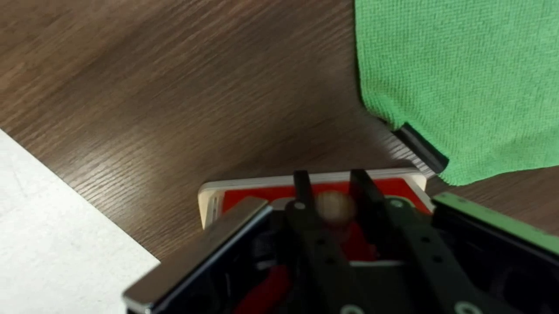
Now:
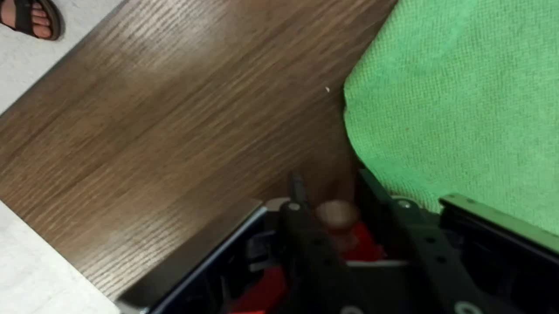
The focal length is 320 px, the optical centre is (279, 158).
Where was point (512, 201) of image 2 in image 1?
[525, 61]
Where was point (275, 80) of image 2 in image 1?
out of view
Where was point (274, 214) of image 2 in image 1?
on the gripper
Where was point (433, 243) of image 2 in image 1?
on the gripper
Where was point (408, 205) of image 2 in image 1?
on the gripper
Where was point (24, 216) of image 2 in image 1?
out of view
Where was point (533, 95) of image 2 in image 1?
out of view
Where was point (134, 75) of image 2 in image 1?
out of view
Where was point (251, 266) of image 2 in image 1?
on the gripper
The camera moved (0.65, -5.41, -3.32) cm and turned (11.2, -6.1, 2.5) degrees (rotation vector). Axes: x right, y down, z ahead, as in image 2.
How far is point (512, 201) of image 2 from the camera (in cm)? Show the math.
Match in image 1: (525, 61)
Lens distortion: small
Corrected for the turn = (525, 61) rotated by (-11.2, 6.1, -2.5) degrees = (568, 109)
Shift in y = 109 - 201 = -92 px
Pixels from centre = 109 - 158 = -49 px
Depth = (focal length * move down - pixels from centre * move ahead) / shift = (320 * (-5.41) - (-49) * (-3.32)) / (-92) = (-1731.2 - 162.68) / (-92) = -1893.88 / (-92) = 20.6 cm
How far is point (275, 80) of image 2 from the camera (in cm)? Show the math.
Match in image 1: out of view, so can't triangulate
Depth ~ 19.2 cm
